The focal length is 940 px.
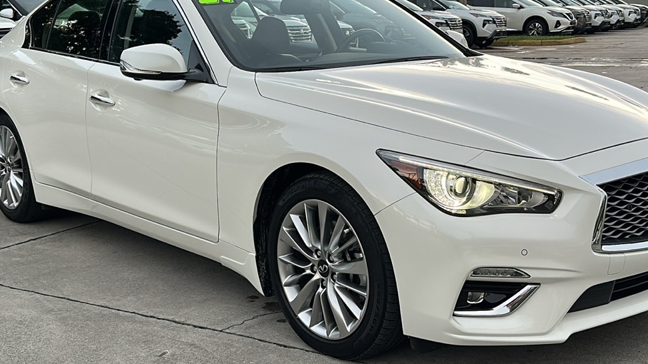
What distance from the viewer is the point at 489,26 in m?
28.1

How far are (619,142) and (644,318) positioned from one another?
97 cm

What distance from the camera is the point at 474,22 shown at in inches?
1101

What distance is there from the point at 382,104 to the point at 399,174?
408 mm

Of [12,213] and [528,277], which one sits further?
[12,213]

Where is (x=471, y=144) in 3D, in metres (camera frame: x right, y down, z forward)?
(0.54, -0.14, 3.41)

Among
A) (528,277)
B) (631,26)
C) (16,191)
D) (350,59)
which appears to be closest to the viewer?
(528,277)

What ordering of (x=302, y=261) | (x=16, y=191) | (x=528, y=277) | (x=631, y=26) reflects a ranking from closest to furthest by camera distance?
(x=528, y=277) → (x=302, y=261) → (x=16, y=191) → (x=631, y=26)

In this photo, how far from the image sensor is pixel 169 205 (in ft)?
15.0

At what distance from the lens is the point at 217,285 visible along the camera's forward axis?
189 inches

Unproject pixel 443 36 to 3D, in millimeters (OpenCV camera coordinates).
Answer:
(688, -836, 5368)

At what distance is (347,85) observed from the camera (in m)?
4.01

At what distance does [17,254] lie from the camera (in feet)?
17.9

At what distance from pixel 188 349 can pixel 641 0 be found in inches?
2238

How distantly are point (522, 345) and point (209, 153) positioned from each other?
1650 mm

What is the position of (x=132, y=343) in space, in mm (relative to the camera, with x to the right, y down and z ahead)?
(-819, 692, 4032)

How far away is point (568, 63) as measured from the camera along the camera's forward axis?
64.9ft

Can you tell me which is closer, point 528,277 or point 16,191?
point 528,277

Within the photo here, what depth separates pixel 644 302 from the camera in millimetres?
3563

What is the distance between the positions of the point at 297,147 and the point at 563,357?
137 centimetres

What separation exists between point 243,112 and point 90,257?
1751mm

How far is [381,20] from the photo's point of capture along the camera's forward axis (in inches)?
201

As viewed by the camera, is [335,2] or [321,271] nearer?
[321,271]
